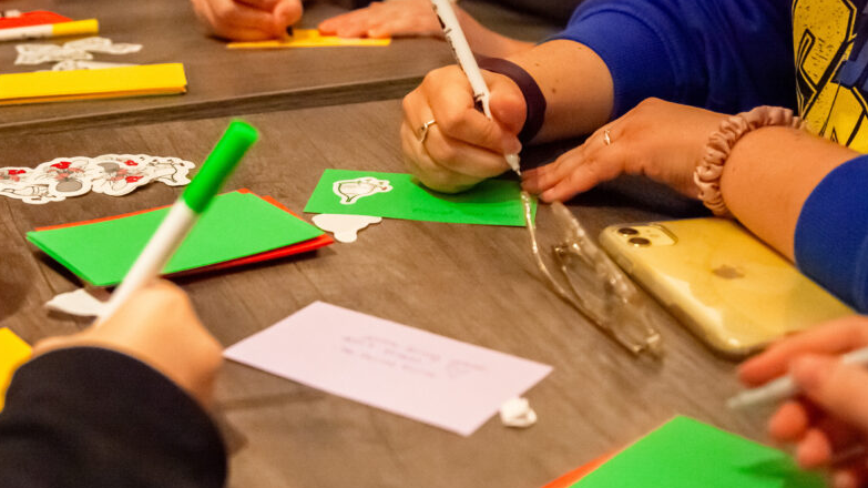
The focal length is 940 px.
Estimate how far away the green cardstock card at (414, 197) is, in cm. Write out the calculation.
Edges: (312, 191), (522, 204)
Real span parallel to the image plane: about 17.3 cm
Apparent span = sqrt((522 - 312)^2 + (204 - 191)^2) = 210 px
Depth = focal length * real span / apparent span = 940 * 17.3 / 210 = 77.4 cm
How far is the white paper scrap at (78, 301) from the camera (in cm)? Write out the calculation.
Edges: (46, 301), (102, 312)
Real span parallel to the image plane: about 3.6 cm
Apparent span = sqrt((102 - 46)^2 + (312 - 301)^2) = 57 px
Depth = focal length * real span / apparent span = 940 * 3.6 / 57 = 59.4 cm
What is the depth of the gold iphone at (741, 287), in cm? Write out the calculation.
Edges: (600, 235), (852, 313)
Real span parallel to the image plane: about 17.3 cm
Apparent span = sqrt((852 - 600)^2 + (313 - 235)^2) = 264 px
Depth = focal length * real span / apparent span = 940 * 17.3 / 264 = 61.6 cm
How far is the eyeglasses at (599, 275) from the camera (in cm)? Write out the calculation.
Edges: (520, 193), (660, 355)
Real span parallel to the image plane: about 14.0 cm
Apparent span = sqrt((660 - 520)^2 + (355 - 193)^2) = 214 px
Depth = focal length * real span / apparent span = 940 * 14.0 / 214 = 61.5 cm
